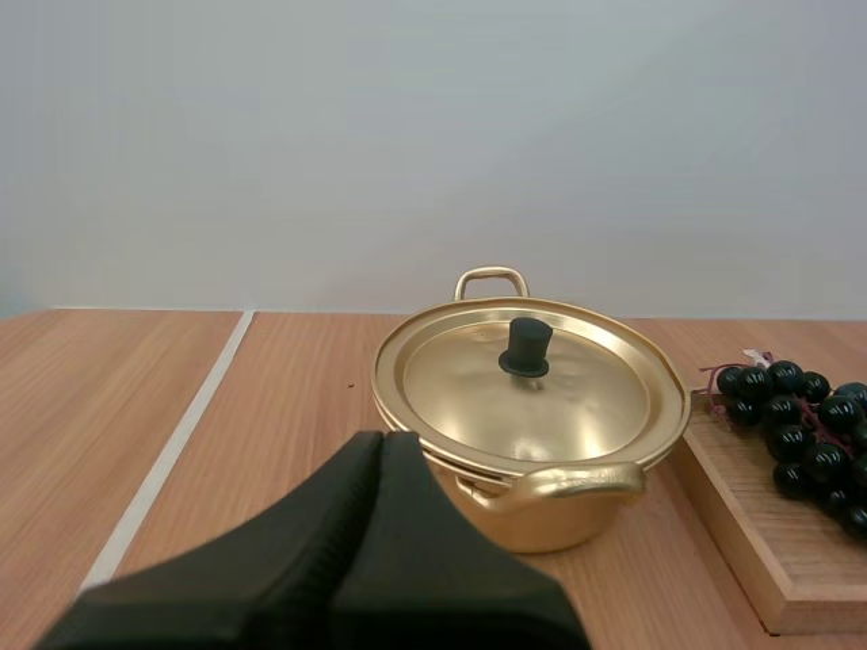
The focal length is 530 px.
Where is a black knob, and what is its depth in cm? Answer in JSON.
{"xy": [531, 335], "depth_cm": 27.4}
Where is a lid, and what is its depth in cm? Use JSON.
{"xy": [519, 385], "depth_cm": 27.2}
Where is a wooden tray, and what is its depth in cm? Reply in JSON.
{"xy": [793, 558], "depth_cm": 26.5}
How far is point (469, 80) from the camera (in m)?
0.399
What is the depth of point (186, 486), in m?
0.300
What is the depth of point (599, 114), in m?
0.416
